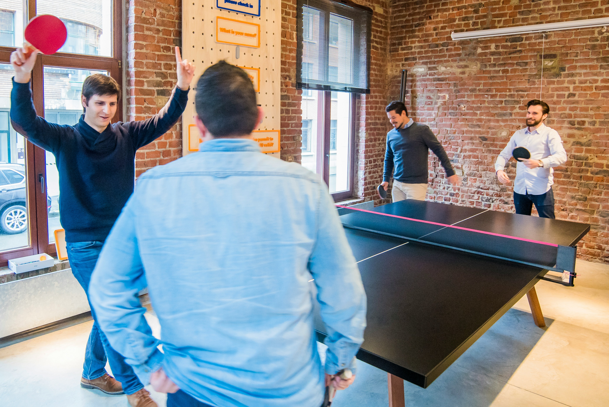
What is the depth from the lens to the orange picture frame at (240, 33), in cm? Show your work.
Edge pixels: (216, 29), (259, 35)
Physical span parallel to the image plane ≈ 38.3 cm
Span in the image = √((259 − 216)² + (35 − 29)²) = 43 px
Focal length ≈ 470 px
Depth = focal length × physical span ÷ span in the image = 470 × 38.3 ÷ 43 = 418.6 cm
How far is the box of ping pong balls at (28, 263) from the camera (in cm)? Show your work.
Edge pixels: (8, 267), (53, 258)
Physical span parallel to the image plane ≈ 31.3 cm
Span in the image = √((53 − 8)² + (267 − 258)²) = 46 px
Depth = focal length × physical span ÷ span in the image = 470 × 31.3 ÷ 46 = 319.8 cm
